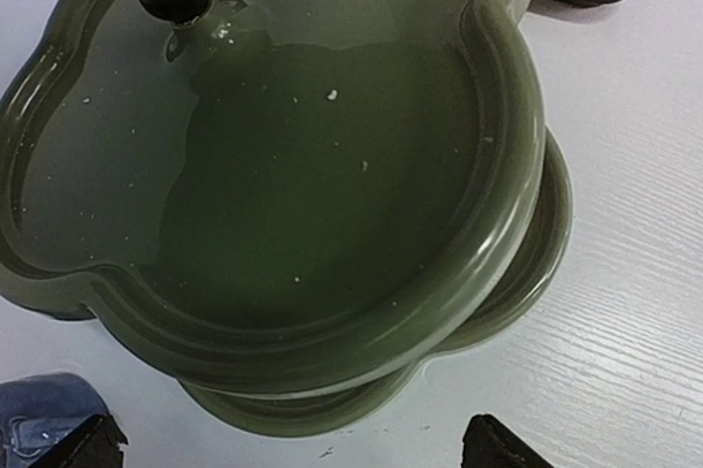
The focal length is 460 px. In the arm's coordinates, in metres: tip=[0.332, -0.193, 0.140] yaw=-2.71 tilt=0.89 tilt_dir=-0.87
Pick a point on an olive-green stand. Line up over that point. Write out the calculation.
Olive-green stand: at (508, 203)
Spot straight below the gripper: (380, 414)
Gap right in the picture ≈ 0.050 m
Gap up in the picture ≈ 0.047 m
Picture right, in the arm's axes = (cos(yaw), sin(yaw)) = (cos(-2.71), sin(-2.71)) = (-0.908, -0.418)
Picture up, in the arm's axes = (-sin(yaw), cos(yaw)) = (0.418, -0.908)
Move = gap right · picture right + gap up · picture up = 0.050 · (-0.908, -0.418) + 0.047 · (0.418, -0.908) = (-0.026, -0.064) m
New position = tip + move = (0.332, -0.193) + (-0.026, -0.064) = (0.306, -0.257) m
Length of the move = √((-0.026)² + (-0.064)²) = 0.069 m
Lined up before moving (within 0.02 m)? 0.069 ≥ 0.02, so no
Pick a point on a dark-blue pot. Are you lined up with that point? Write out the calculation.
Dark-blue pot: at (7, 426)
Spot straight below the gripper: (380, 414)
Gap right in the picture ≈ -0.183 m
Gap up in the picture ≈ -0.020 m
Picture right, in the arm's axes = (cos(yaw), sin(yaw)) = (cos(-2.71), sin(-2.71)) = (-0.908, -0.418)
Picture up, in the arm's axes = (-sin(yaw), cos(yaw)) = (0.418, -0.908)
Move = gap right · picture right + gap up · picture up = -0.183 · (-0.908, -0.418) + (-0.020) · (0.418, -0.908) = (0.158, 0.095) m
New position = tip + move = (0.332, -0.193) + (0.158, 0.095) = (0.490, -0.098) m
Length of the move = √(0.158² + 0.095²) = 0.184 m
Lined up (within 0.02 m)? 0.184 ≥ 0.02, so no
